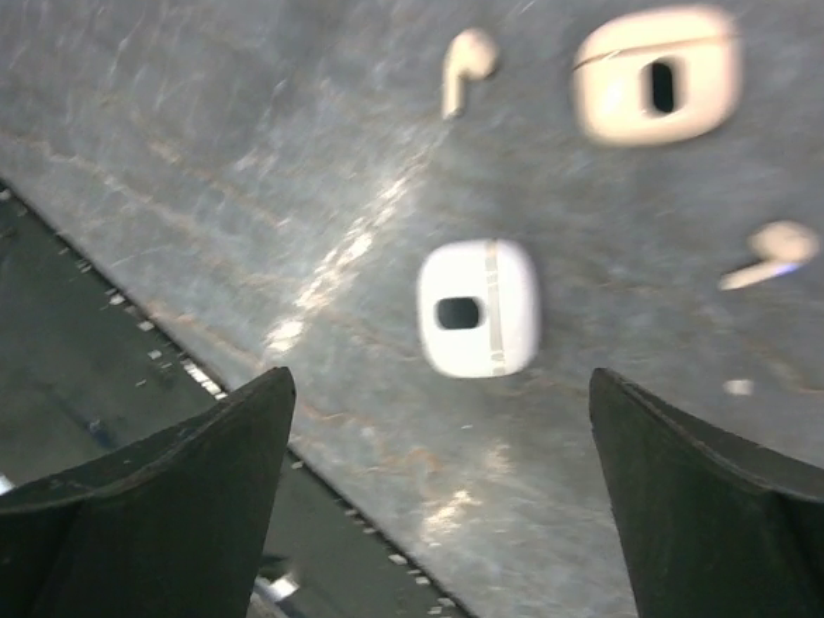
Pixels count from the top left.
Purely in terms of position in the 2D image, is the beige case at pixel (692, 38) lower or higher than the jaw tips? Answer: In the 2D image, the beige case at pixel (692, 38) appears higher than the jaw tips.
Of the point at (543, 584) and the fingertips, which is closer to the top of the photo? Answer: The fingertips are nearer the top of the photo than the point at (543, 584).
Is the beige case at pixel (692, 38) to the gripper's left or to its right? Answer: Confirmed: right.
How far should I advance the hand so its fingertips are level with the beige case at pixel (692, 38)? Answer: Estimated 107 millimeters.
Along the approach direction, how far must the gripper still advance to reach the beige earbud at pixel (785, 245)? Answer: 63 millimeters forward.
